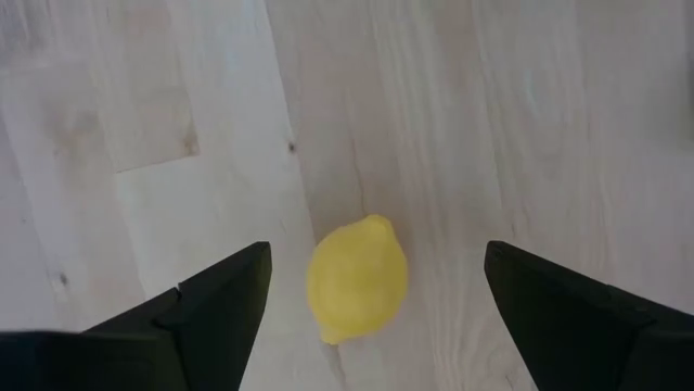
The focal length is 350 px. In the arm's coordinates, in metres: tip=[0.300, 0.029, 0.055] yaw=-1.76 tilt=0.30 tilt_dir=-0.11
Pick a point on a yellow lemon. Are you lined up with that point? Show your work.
Yellow lemon: pixel (358, 269)
Going straight down, the gripper lands at: (377, 243)
Gap right in the picture ≈ -0.007 m
Gap up in the picture ≈ -0.010 m
Picture right, in the arm's axes = (cos(yaw), sin(yaw)) = (cos(-1.76), sin(-1.76)) = (-0.188, -0.982)
Picture up, in the arm's axes = (-sin(yaw), cos(yaw)) = (0.982, -0.188)
Move = gap right × picture right + gap up × picture up = -0.007 × (-0.188, -0.982) + (-0.010) × (0.982, -0.188) = (-0.009, 0.009) m
Target = tip + move = (0.300, 0.029) + (-0.009, 0.009) = (0.291, 0.038) m
Distance to move = √((-0.009)² + 0.009²) = 0.013 m
Lined up (within 0.02 m)? 0.013 < 0.02, so yes
